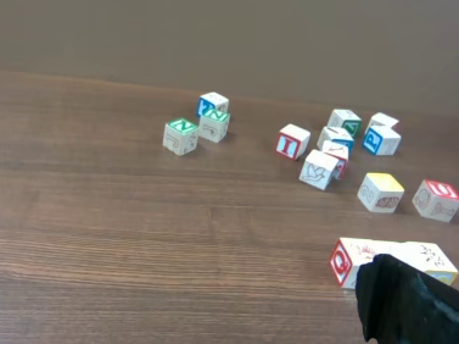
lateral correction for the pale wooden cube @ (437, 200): right: 10.6 inches
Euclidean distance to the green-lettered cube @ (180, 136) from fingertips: 14.0 inches
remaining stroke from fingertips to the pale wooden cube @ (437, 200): 10.5 inches
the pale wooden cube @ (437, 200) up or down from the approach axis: down
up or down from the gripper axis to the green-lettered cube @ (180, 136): down
